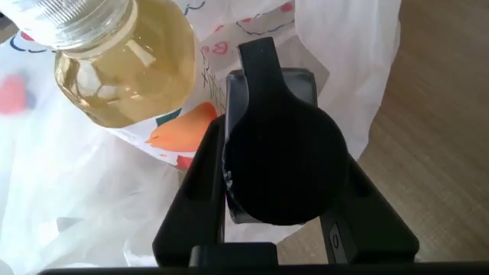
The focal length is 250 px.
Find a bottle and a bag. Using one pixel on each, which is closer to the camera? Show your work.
Bottle: pixel (133, 73), depth ≈ 9.3 cm
Bag: pixel (87, 190), depth ≈ 18.3 cm
Comparison: 9.3 < 18.3
Closer: bottle
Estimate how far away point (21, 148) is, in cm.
15.2
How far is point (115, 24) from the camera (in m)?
0.084
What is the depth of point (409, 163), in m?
0.192
